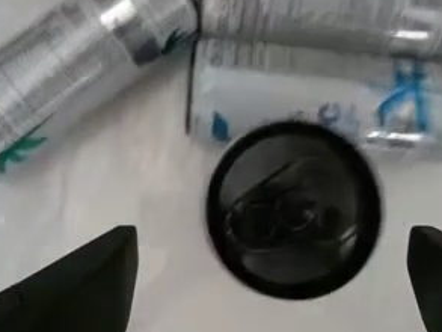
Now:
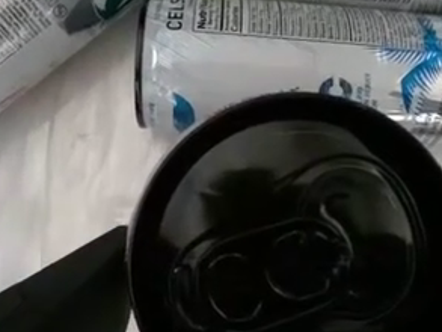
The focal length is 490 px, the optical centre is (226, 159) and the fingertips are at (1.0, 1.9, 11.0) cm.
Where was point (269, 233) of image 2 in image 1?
[277, 195]
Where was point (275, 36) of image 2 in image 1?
[288, 73]
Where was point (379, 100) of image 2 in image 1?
[361, 121]
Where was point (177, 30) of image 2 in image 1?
[218, 67]
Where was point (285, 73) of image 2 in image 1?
[295, 99]
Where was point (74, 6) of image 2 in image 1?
[143, 45]
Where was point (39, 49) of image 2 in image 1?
[117, 75]
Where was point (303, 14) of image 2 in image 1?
[310, 56]
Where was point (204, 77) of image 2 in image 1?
[236, 101]
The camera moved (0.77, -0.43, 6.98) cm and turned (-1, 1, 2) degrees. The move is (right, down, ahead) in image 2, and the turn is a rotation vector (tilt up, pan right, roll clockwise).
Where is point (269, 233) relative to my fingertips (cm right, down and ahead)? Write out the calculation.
In image 1: (277, 195)
Lens distortion: small
With the camera's turn undone = (277, 195) rotated by (1, -1, -2) degrees = (269, 185)
Disparity in y = 185 − 233 = -48 px
Pixels from centre = 185 − 159 = 26 px
Depth = (focal length × move down − pixels from centre × move ahead) / disparity = (490 × (-0.43) − 26 × 6.98) / (-48) = (-210.7 − 181.48) / (-48) = -392.18 / (-48) = 8.2 cm
Right of the camera = (x − centre x) × depth / focal length = (269 − 226) × 8.2 / 490 = 0.7 cm
Down from the camera = (y − centre y) × depth / focal length = (233 − 159) × 8.2 / 490 = 1.2 cm
Offset = (right, down, depth) − fingertips = (0.7, 1.2, 8.2) − (1.0, 1.9, 11.0) = (-0.3, -0.7, -2.8) cm
Is that point where the fingertips would close? maybe
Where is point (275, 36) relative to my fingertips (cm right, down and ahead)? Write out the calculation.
In image 1: (288, 73)
Lens distortion: small
With the camera's turn undone = (288, 73) rotated by (1, -1, -2) degrees = (276, 62)
Disparity in y = 62 − 36 = 26 px
Pixels from centre = 62 − 159 = -97 px
Depth = (focal length × move down − pixels from centre × move ahead) / disparity = (490 × (-0.43) − (-97) × 6.98) / 26 = (-210.7 − (-677.06)) / 26 = 466.36 / 26 = 17.9 cm
Right of the camera = (x − centre x) × depth / focal length = (275 − 226) × 17.9 / 490 = 1.8 cm
Down from the camera = (y − centre y) × depth / focal length = (36 − 159) × 17.9 / 490 = -4.5 cm
Offset = (right, down, depth) − fingertips = (1.8, -4.5, 17.9) − (1.0, 1.9, 11.0) = (0.8, -6.4, 6.9) cm
Is that point where the fingertips would close? no
